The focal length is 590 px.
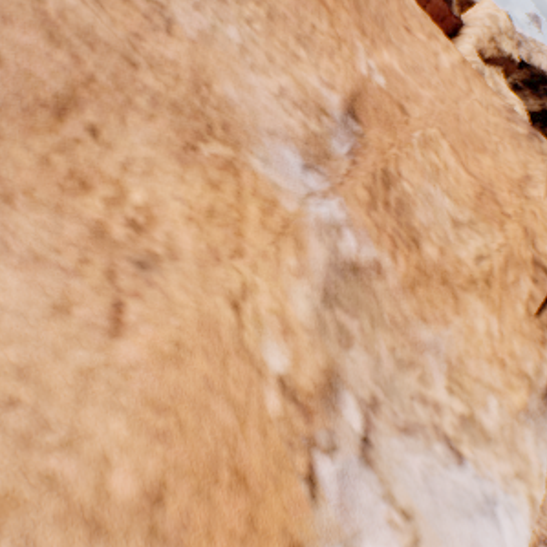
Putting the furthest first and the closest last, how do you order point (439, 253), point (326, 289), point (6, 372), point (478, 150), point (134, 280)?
point (478, 150)
point (439, 253)
point (326, 289)
point (134, 280)
point (6, 372)

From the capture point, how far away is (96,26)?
15.9 feet

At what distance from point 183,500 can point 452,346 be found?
13.4 feet

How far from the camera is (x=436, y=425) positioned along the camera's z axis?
571cm

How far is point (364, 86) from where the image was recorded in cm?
715

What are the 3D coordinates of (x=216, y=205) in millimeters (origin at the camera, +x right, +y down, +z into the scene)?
(-486, -597, 4932)

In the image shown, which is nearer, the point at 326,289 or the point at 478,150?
the point at 326,289

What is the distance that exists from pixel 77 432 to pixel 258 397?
5.50ft

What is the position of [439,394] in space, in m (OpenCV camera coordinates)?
(1.63, 1.15, 5.97)

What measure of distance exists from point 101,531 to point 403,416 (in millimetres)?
3489

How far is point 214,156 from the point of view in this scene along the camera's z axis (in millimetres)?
5210

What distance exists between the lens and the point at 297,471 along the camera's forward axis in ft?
13.5

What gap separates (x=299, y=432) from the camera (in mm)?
4313

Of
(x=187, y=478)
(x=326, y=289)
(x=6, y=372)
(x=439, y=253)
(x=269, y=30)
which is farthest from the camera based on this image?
(x=439, y=253)

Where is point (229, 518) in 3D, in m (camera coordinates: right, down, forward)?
(-0.24, 1.31, 3.34)

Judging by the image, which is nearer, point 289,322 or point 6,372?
point 6,372

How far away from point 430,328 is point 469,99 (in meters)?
4.74

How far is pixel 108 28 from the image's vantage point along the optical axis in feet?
16.4

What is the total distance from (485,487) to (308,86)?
434cm

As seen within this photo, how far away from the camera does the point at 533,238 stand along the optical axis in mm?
8375

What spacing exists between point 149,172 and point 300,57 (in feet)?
9.40

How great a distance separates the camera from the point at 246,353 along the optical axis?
4207 mm

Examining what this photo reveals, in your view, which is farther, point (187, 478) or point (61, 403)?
point (187, 478)
